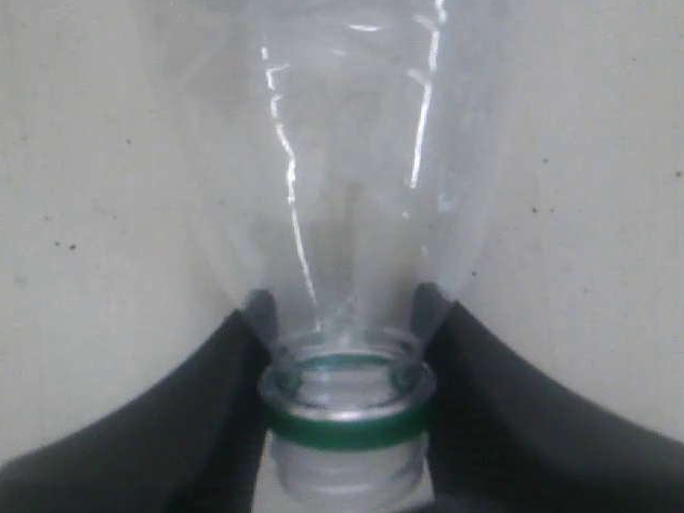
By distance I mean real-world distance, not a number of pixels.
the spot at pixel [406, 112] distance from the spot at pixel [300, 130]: 2.7 centimetres
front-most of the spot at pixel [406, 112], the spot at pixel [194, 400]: The spot at pixel [194, 400]
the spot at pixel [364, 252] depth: 13.4 centimetres
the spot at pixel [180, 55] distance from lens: 13.2 centimetres
